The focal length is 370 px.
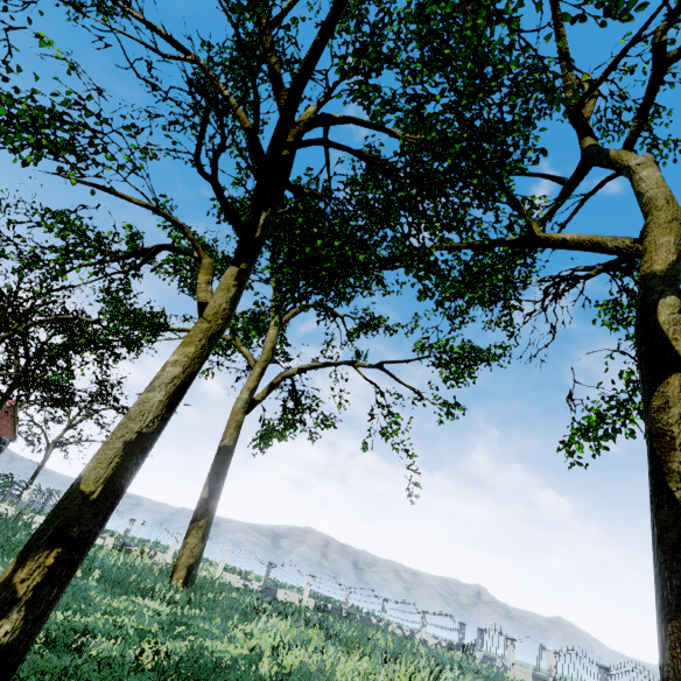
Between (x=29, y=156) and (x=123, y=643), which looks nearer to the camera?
(x=29, y=156)

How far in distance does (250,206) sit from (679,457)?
366 inches

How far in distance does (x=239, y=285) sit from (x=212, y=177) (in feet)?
9.19

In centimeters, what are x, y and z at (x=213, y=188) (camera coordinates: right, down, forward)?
(-312, -379, 923)

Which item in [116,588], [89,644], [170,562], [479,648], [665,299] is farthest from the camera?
[479,648]

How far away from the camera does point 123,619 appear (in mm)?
9468

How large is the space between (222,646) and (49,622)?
4.37 metres

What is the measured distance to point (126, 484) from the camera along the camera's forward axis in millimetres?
5984

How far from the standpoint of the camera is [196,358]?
737cm

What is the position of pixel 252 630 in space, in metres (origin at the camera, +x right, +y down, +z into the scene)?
(-3.05, 10.05, 13.33)

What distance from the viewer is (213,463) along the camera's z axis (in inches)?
808

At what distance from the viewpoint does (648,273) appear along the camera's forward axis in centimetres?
712

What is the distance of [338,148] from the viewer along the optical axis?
899 centimetres

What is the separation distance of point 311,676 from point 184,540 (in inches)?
485

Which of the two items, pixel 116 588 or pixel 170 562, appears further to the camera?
pixel 170 562

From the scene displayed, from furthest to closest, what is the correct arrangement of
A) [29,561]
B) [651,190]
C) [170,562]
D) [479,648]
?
[479,648], [170,562], [651,190], [29,561]

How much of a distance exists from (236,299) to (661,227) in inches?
364

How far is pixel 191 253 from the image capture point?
35.0 ft

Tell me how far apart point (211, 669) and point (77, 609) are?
437 centimetres

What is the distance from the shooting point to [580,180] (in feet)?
44.8

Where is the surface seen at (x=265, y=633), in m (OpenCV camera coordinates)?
(-2.55, 9.97, 13.06)

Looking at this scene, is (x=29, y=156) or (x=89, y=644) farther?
(x=89, y=644)

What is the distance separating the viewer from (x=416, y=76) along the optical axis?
39.6ft
